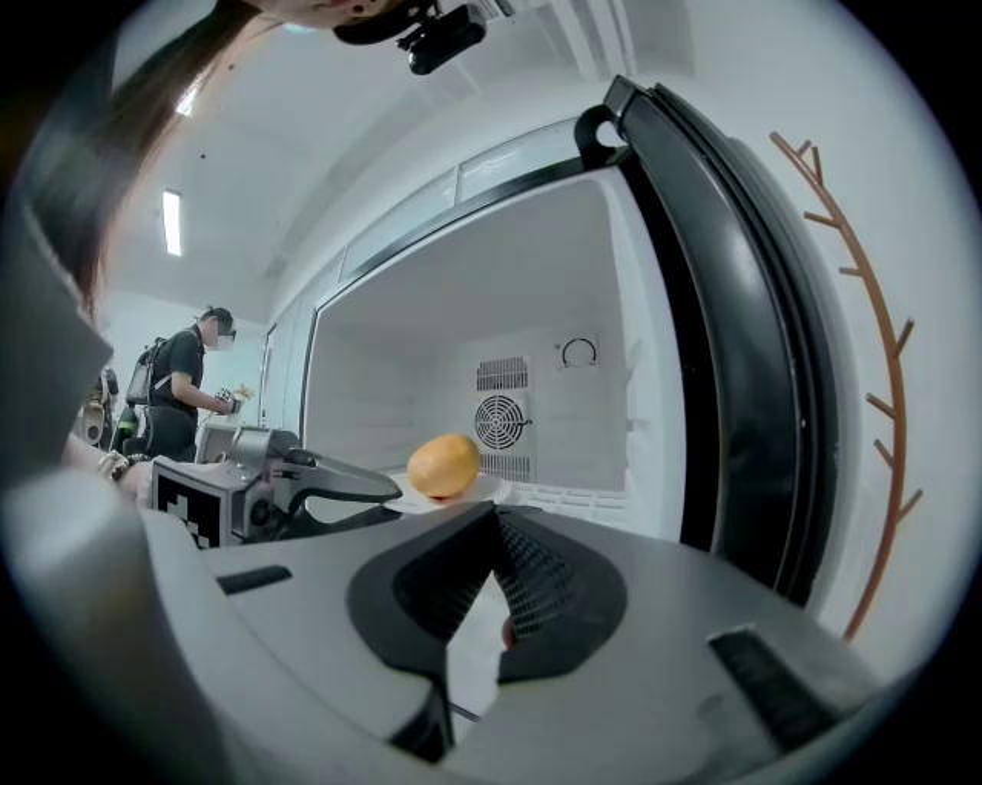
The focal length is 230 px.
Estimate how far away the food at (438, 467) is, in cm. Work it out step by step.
Real size: about 6.9 cm
Endpoints: (407, 467), (479, 467)
Size in the image = 479 - 407 = 72 px
Depth = focal length * real size / size in the image = 230 * 6.9 / 72 = 22.0 cm
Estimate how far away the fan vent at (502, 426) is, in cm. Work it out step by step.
Real size: about 7.9 cm
Endpoints: (480, 404), (517, 441)
Size in the image = sqrt((517 - 480)^2 + (441 - 404)^2) = 52 px
Depth = focal length * real size / size in the image = 230 * 7.9 / 52 = 34.9 cm
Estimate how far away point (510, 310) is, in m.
0.28
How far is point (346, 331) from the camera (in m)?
0.29
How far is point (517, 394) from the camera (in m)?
0.33
